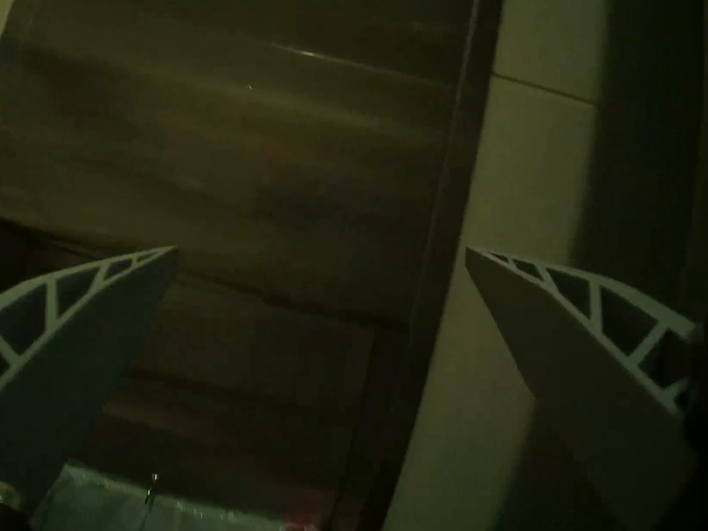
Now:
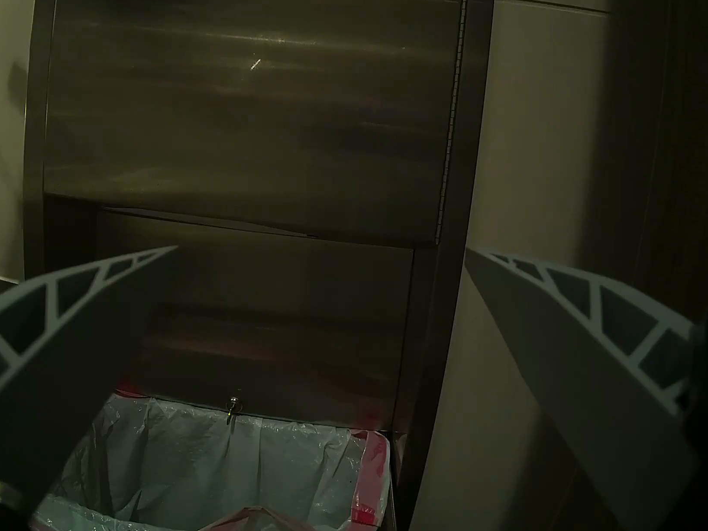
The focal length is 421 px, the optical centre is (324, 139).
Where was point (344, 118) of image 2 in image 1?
[324, 179]
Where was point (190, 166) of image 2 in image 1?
[146, 209]
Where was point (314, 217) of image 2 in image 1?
[275, 284]
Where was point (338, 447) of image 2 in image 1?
out of view
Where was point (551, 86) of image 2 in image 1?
[535, 174]
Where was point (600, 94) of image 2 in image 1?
[582, 187]
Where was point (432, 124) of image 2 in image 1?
[415, 198]
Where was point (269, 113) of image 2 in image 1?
[244, 163]
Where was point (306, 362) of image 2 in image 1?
[242, 447]
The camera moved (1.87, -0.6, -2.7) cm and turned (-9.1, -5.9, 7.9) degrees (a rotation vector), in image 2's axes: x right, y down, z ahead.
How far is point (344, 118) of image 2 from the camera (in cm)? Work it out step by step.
In image 1: (324, 179)
Lens distortion: small
Corrected for the turn = (324, 179) rotated by (9.1, 5.9, -7.9) degrees = (368, 109)
Shift in x = 368 - 344 = 24 px
Pixels from centre = 368 - 324 = 44 px
Depth = (focal length * move right - pixels from centre * move ahead) / shift = (421 * 1.87 - 44 * (-2.7)) / 24 = (787.27 - (-118.8)) / 24 = 906.07 / 24 = 37.8 cm
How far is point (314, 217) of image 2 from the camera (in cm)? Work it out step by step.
In image 1: (275, 284)
Lens distortion: small
Corrected for the turn = (275, 284) rotated by (9.1, 5.9, -7.9) degrees = (335, 214)
Shift in x = 335 - 314 = 21 px
Pixels from centre = 335 - 324 = 11 px
Depth = (focal length * move right - pixels from centre * move ahead) / shift = (421 * 1.87 - 11 * (-2.7)) / 21 = (787.27 - (-29.7)) / 21 = 816.97 / 21 = 38.9 cm
